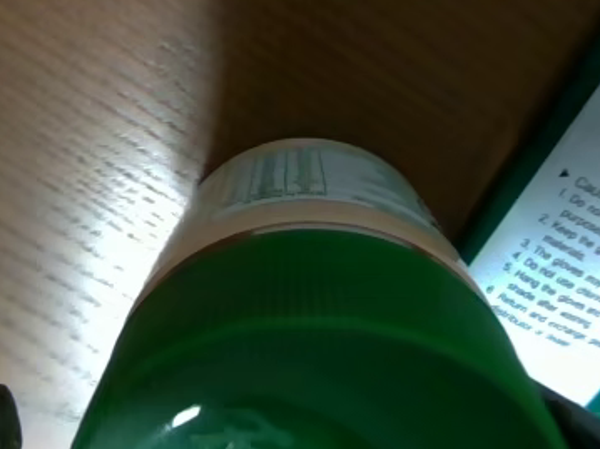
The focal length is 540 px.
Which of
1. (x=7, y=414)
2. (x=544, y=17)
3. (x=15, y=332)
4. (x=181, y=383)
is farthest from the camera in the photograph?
(x=15, y=332)

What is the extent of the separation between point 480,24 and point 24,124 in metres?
0.111

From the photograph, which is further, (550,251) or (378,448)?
(550,251)

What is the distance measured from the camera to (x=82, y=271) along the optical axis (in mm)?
146

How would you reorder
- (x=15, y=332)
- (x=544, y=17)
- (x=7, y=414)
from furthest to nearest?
(x=15, y=332)
(x=544, y=17)
(x=7, y=414)

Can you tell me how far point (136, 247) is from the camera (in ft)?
0.471

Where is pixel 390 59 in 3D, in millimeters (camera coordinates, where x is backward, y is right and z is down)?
(-127, 20, -38)

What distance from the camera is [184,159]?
13.5 cm

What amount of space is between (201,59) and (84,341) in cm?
8.9

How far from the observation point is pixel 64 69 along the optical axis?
0.414 feet

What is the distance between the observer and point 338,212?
8.2cm

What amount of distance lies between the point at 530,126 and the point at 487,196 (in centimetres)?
1.9

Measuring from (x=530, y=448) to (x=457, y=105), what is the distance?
0.087 meters

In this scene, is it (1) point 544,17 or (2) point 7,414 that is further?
(1) point 544,17

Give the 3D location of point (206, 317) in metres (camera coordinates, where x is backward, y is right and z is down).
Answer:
(-0.061, -0.011, 0.011)

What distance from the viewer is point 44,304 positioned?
15.0 centimetres

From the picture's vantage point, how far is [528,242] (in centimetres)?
12.8

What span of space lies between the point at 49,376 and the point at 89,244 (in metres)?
0.049

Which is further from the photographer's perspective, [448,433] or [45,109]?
[45,109]

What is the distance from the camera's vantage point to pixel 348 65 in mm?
127

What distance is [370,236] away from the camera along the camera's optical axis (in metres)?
0.077

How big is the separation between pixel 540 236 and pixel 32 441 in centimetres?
16.3

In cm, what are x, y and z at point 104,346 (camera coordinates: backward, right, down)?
(-15.5, -5.8, 3.6)
